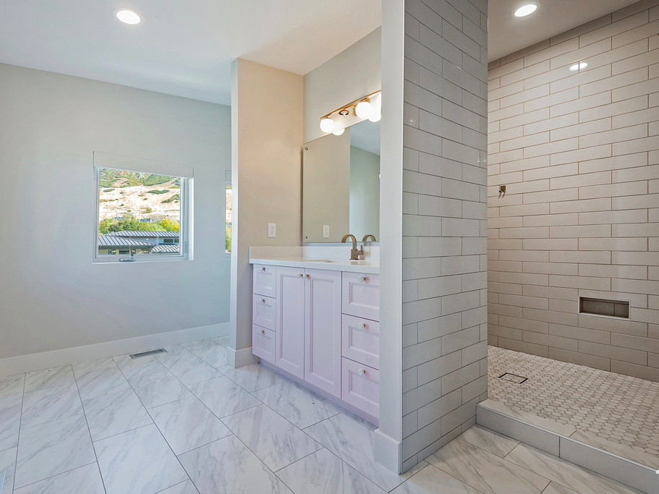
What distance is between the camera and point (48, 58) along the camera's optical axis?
2735 millimetres

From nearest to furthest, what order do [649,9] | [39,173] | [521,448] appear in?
[521,448], [649,9], [39,173]

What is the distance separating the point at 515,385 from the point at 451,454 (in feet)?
2.67

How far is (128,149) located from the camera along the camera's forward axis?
3.28 metres

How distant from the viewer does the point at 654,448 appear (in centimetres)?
158

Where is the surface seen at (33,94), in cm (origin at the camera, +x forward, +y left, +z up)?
(287, 243, 125)

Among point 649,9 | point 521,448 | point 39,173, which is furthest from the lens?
point 39,173

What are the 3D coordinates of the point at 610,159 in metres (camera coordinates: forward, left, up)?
(2.48, -1.87, 0.59)

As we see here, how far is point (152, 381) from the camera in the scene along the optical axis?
2.61m

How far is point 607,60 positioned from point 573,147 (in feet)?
1.87

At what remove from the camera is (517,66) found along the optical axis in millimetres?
2938

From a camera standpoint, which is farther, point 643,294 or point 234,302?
point 234,302

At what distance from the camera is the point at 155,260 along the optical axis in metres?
3.52

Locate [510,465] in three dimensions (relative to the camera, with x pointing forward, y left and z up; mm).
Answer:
(1638, -806, -976)

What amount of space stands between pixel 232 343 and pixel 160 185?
5.84ft

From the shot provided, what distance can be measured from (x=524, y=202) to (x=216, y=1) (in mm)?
2633

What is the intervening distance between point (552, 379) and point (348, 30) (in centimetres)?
273

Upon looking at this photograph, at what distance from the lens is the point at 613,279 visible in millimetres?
2488

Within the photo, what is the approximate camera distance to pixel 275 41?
2648 mm

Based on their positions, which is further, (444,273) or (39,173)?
(39,173)

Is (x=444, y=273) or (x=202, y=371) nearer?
(x=444, y=273)

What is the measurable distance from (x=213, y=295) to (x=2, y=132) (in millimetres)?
2216

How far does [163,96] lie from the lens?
347cm
